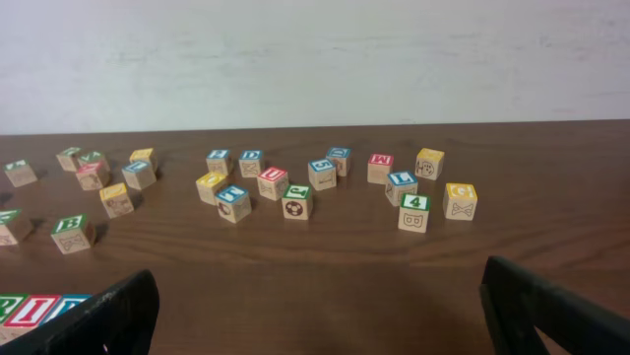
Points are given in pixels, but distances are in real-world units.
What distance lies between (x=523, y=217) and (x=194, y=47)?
0.567 metres

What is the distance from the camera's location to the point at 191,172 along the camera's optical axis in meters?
0.499

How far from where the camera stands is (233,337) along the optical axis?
0.849ft

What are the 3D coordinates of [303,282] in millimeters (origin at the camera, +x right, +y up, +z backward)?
(-8, -101, -302)

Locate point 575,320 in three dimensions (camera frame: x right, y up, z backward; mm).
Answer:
(52, -29, -62)

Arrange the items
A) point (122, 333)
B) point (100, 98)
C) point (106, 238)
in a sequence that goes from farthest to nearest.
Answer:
point (100, 98) → point (106, 238) → point (122, 333)

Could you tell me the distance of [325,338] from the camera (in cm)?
25.3

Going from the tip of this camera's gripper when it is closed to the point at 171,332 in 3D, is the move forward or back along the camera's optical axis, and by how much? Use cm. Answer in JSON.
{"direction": "forward", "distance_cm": 17.1}

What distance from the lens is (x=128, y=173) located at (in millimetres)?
450

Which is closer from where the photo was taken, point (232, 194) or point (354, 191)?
point (232, 194)

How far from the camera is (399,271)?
0.306 metres

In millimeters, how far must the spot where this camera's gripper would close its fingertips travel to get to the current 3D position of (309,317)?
195

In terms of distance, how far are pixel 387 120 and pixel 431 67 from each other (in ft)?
0.393

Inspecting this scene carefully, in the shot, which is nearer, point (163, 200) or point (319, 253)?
point (319, 253)

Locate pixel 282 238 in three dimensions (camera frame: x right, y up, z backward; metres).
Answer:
(-0.033, -0.069, -0.357)

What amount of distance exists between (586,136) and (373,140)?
34.2cm

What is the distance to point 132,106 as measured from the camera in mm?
637

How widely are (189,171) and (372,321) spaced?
1.199 feet

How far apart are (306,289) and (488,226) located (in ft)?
0.699

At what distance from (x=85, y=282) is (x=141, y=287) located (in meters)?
0.307

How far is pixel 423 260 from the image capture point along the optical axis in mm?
315

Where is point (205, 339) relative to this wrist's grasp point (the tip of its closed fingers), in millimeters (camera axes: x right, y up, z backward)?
(-87, -99, -164)

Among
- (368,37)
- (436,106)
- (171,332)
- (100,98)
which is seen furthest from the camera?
(100,98)

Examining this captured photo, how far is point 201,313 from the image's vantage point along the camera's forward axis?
28.1 cm

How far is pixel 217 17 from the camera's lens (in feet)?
1.768

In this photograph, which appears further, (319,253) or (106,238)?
(106,238)

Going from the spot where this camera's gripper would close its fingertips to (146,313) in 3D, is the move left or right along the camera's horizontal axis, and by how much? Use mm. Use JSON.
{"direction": "left", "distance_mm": 45}
